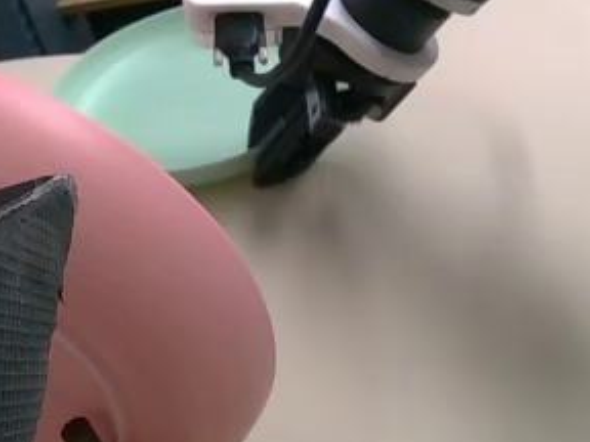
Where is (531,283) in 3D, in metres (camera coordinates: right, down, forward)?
(0.101, 0.026, 0.349)

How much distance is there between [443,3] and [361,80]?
54 mm

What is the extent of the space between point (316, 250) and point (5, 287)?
31.1cm

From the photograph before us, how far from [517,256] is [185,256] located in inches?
8.05

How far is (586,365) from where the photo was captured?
12.34 inches

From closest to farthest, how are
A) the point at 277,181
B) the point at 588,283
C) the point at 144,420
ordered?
the point at 144,420, the point at 588,283, the point at 277,181

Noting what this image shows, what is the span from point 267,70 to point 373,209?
87 millimetres

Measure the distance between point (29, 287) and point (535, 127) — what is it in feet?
1.238

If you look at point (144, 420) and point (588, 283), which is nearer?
point (144, 420)

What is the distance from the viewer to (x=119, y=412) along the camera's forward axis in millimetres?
233

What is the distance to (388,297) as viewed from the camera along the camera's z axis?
36.0 cm

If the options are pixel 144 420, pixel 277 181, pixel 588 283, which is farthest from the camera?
pixel 277 181

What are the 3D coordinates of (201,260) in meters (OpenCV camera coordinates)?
(-0.023, 0.010, 0.204)

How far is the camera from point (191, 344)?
21.5cm

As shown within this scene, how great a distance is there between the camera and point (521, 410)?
30.5 cm

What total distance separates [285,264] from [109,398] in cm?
16.7

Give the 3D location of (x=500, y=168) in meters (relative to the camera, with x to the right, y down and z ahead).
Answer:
(0.104, -0.026, 0.408)

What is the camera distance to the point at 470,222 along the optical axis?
0.383 m

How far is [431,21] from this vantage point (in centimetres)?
35.6

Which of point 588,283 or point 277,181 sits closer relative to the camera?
point 588,283

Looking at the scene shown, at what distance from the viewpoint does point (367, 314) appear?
0.355 m

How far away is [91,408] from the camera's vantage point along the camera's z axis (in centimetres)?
23.4
